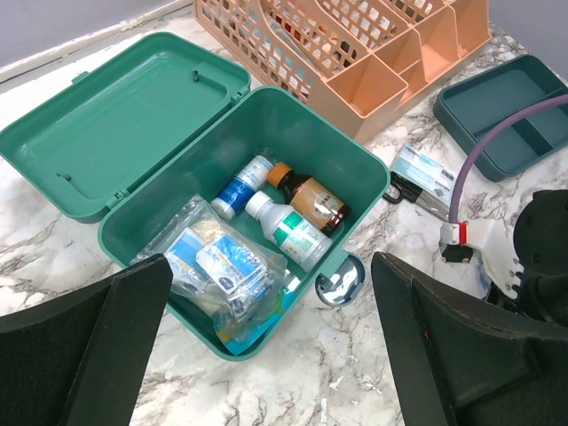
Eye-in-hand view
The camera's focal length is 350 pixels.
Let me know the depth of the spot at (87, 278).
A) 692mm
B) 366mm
B
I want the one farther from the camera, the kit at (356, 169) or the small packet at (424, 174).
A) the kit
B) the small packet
B
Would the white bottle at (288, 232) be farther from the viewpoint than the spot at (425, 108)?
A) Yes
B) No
B
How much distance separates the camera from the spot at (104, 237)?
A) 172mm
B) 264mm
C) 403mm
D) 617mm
B
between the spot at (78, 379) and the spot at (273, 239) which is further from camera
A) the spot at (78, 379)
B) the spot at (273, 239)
B
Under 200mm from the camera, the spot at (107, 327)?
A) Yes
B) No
A
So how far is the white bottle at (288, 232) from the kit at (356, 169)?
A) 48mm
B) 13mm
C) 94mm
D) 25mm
C
